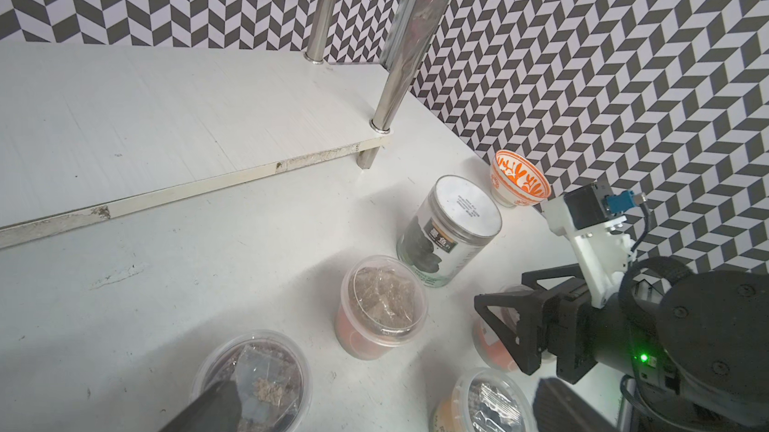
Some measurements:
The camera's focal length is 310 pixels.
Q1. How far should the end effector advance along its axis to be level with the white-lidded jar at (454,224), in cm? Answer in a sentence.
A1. Measured along the approach axis, the fingertips are short of the white-lidded jar at (454,224) by 21.0 cm.

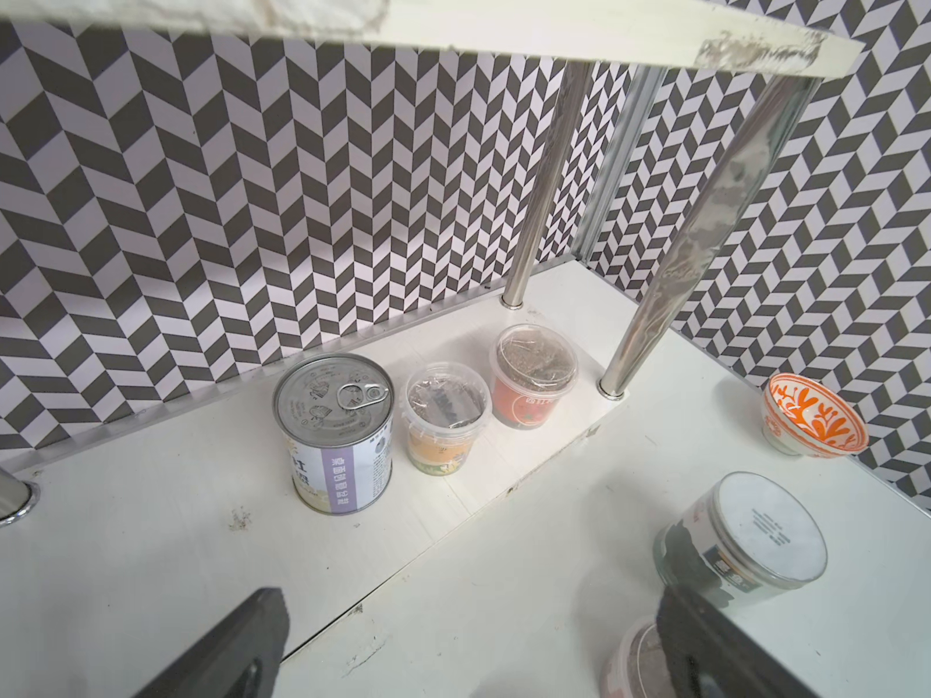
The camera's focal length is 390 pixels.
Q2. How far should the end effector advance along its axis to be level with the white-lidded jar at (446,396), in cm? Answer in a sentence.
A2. Measured along the approach axis, the fingertips are short of the white-lidded jar at (446,396) by 19.1 cm.

